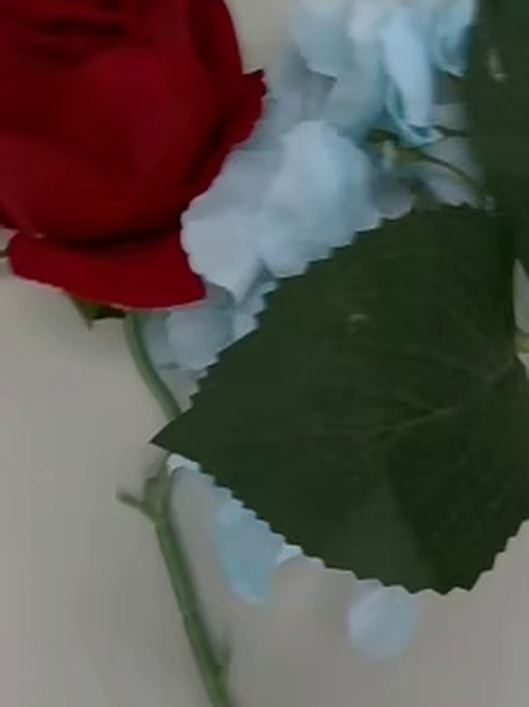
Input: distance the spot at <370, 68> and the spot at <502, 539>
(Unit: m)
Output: around 0.118 m
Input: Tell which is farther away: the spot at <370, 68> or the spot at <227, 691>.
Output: the spot at <227, 691>
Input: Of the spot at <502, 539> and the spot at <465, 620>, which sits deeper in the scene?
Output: the spot at <465, 620>
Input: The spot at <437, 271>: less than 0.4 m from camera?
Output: yep
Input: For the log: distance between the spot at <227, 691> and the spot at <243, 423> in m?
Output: around 0.126 m
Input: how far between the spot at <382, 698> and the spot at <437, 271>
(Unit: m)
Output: around 0.164 m
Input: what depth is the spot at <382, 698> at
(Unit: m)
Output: around 0.307 m
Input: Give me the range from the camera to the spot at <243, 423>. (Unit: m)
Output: around 0.202 m
